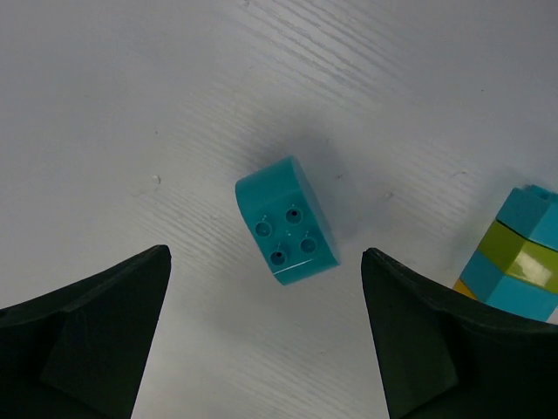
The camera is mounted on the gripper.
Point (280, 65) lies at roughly 0.175 meters from the camera.
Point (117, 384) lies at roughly 0.102 meters from the camera.
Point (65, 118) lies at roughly 0.198 meters from the camera.
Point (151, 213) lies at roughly 0.209 meters from the camera.
